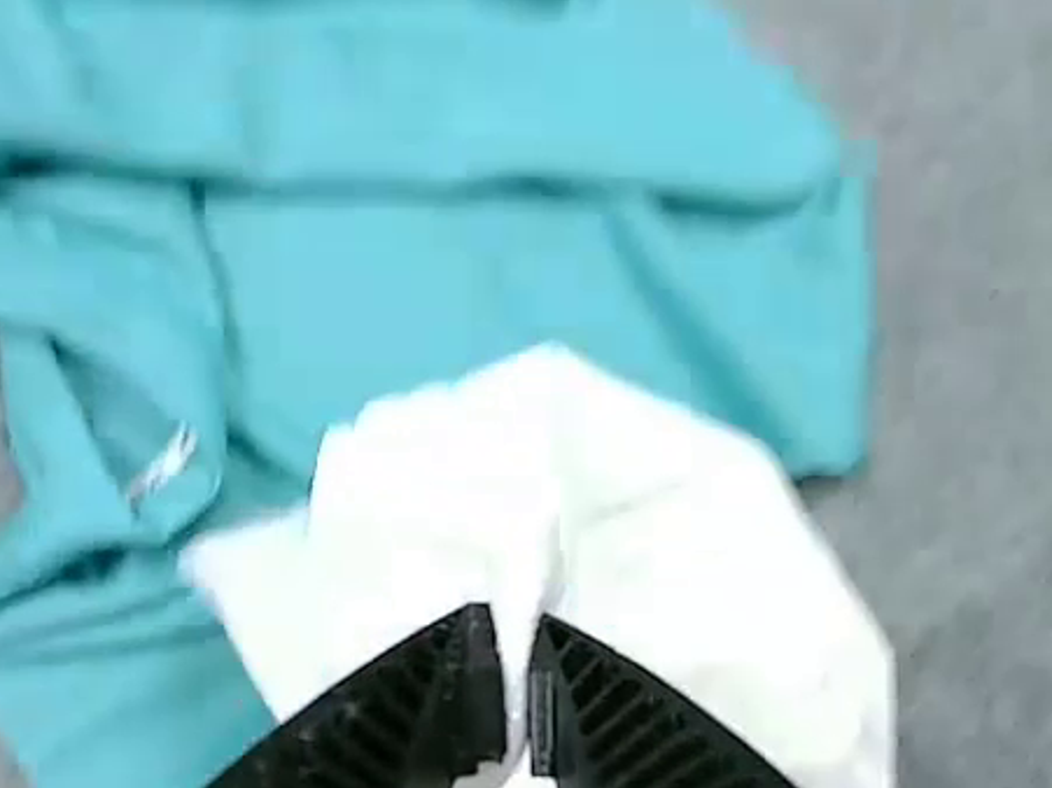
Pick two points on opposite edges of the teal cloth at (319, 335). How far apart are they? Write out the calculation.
Actual size ≈ 23.0 cm
Opposite edges: (8, 411), (865, 204)
Size in pixels = √((865 − 8)² + (411 − 204)²) = 882 px
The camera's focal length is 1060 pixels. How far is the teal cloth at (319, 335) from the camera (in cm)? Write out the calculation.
Distance from the camera = focal length × actual size ÷ size in pixels = 1060 × 23.0 ÷ 882 = 27.6 cm
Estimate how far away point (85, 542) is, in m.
0.263
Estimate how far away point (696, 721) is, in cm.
10.9
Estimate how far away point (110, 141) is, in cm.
27.2
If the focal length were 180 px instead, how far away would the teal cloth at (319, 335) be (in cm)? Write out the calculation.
Distance from the camera = focal length × actual size ÷ size in pixels = 180 × 23.0 ÷ 882 = 4.7 cm
